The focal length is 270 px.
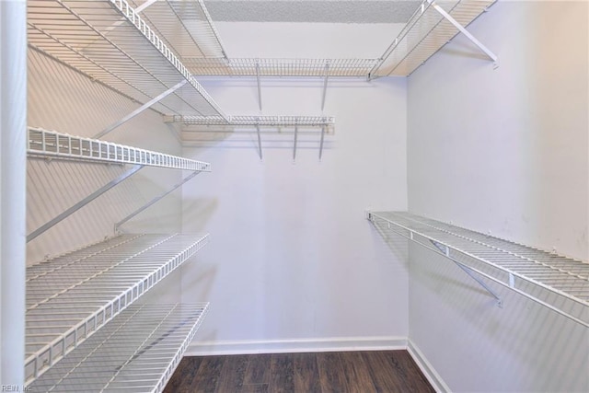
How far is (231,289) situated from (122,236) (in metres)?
0.86

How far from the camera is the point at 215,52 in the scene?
1790mm

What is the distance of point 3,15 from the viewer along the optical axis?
1.01 ft

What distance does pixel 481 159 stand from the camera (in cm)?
117

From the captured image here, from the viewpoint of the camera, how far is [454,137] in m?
1.36

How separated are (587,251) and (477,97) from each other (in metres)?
0.75

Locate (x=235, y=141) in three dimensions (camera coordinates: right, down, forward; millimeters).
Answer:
(-410, -381, 1834)

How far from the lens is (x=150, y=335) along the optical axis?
1.12 meters

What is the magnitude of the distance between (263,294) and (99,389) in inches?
44.5

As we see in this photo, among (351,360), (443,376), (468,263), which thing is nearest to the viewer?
(468,263)

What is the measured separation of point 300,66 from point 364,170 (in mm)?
830

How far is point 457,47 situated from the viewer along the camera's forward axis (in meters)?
1.33

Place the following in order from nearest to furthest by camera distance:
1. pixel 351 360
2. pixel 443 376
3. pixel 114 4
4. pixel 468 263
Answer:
pixel 114 4, pixel 468 263, pixel 443 376, pixel 351 360

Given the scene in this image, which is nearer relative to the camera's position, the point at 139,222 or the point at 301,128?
the point at 139,222

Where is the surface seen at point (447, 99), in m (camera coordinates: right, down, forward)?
(0.81, -0.51, 1.41)

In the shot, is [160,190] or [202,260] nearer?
[160,190]

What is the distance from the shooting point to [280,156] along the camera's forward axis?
72.7 inches

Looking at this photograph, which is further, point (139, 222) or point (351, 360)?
point (351, 360)

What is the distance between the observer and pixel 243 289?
1.85 metres

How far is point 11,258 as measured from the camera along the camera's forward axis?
0.32m

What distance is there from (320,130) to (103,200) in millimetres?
1313

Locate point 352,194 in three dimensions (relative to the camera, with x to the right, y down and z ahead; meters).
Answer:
(0.40, -0.01, 1.87)

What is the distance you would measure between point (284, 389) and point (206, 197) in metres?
1.27
